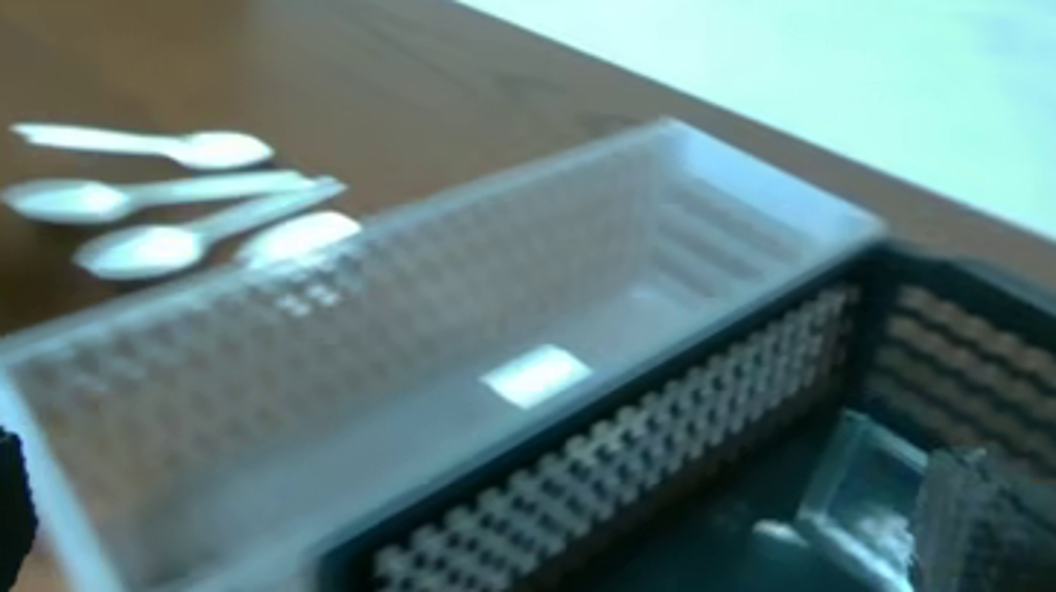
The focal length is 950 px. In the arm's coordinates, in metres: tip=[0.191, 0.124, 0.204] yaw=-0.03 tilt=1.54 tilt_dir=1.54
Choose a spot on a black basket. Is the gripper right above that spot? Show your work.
Black basket: at (561, 575)
Spot straight below the gripper: below the picture
Offset right in the picture ~ 0.035 m
Offset up in the picture ~ 0.164 m
Picture right, in the arm's axes = (cos(yaw), sin(yaw)) = (cos(-0.03), sin(-0.03)) = (1.000, -0.030)
Picture up, in the arm's axes = (-sin(yaw), cos(yaw)) = (0.030, 1.000)
Move = offset right * picture right + offset up * picture up = 0.035 * (1.000, -0.030) + 0.164 * (0.030, 1.000) = (0.040, 0.163) m
New position = tip + move = (0.191, 0.124) + (0.040, 0.163) = (0.231, 0.287) m
Distance to move = sqrt(0.040**2 + 0.163**2) = 0.168 m
Lined up (within 0.02 m)? 0.168 >= 0.02, so no
